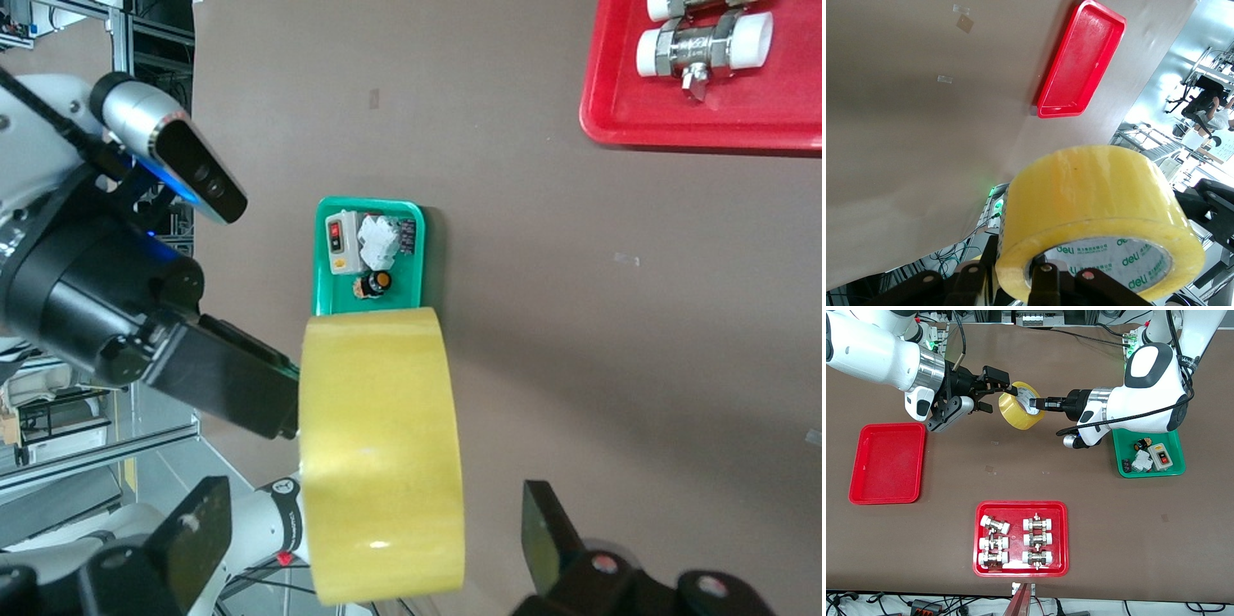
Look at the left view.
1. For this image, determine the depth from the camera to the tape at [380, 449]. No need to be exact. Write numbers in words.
One hundred forty-six millimetres.
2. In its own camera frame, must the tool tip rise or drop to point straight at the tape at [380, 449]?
Up.
